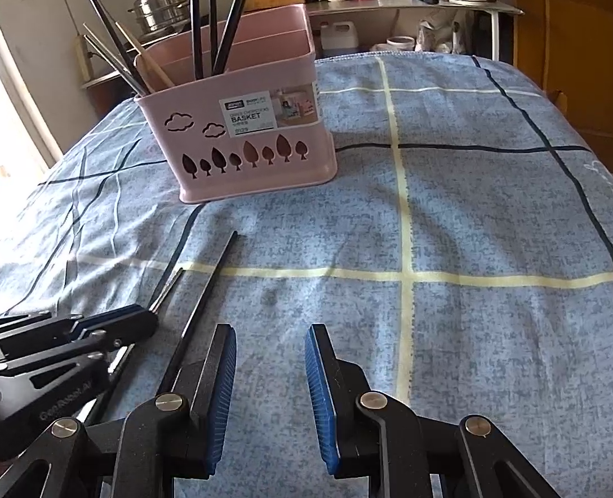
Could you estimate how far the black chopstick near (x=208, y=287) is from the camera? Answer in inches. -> 8.8 inches from the camera.
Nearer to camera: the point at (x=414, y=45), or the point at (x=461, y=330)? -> The point at (x=461, y=330) sits closer.
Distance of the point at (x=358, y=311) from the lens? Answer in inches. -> It's roughly 7.6 inches from the lens.
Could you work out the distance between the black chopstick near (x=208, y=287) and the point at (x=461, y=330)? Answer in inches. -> That's roughly 6.3 inches.
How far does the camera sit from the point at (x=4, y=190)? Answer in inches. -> The depth is 95.7 inches.
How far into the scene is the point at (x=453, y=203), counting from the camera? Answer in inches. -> Depth: 9.4 inches.
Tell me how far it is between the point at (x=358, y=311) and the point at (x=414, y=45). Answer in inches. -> Roughly 59.0 inches in a straight line.
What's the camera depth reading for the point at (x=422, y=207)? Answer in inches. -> Estimated at 9.5 inches.
